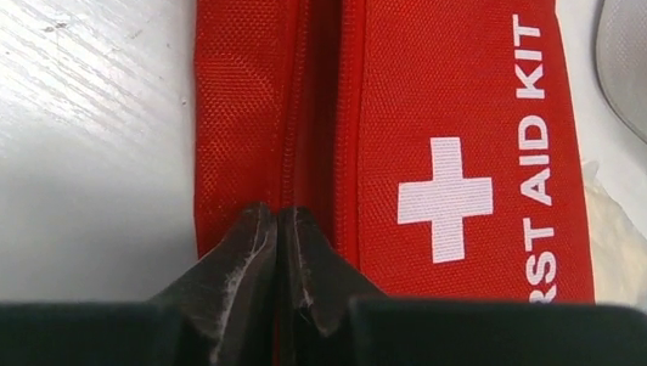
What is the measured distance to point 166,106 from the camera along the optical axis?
0.14 metres

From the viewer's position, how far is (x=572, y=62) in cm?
21.8

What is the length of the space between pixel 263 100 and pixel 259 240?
0.04 meters

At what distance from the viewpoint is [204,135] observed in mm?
134

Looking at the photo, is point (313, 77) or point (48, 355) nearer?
point (48, 355)

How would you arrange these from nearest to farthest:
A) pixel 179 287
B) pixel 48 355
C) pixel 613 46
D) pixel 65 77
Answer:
pixel 48 355 < pixel 179 287 < pixel 65 77 < pixel 613 46

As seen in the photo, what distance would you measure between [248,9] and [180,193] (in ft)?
0.17

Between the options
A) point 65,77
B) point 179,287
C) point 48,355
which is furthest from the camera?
point 65,77

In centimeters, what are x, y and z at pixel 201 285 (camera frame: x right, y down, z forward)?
(-2.1, 1.7, 8.8)

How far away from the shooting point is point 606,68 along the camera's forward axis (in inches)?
8.66

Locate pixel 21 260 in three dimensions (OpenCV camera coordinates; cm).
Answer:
(-7.2, 1.9, 12.1)

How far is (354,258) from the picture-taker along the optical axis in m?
0.14

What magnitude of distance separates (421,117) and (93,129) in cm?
8.7

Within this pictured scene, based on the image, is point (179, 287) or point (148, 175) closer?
point (179, 287)

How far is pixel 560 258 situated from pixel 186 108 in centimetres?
12.6

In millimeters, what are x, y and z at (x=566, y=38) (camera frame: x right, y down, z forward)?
(97, -59, 215)

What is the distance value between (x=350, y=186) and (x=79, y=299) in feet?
0.24

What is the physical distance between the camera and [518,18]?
162mm

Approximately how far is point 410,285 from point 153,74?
0.09m

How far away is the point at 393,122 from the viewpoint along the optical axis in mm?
142

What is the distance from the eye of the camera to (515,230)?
0.16 metres

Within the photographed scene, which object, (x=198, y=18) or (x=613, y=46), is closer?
(x=198, y=18)

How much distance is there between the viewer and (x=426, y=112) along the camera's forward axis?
0.15 meters
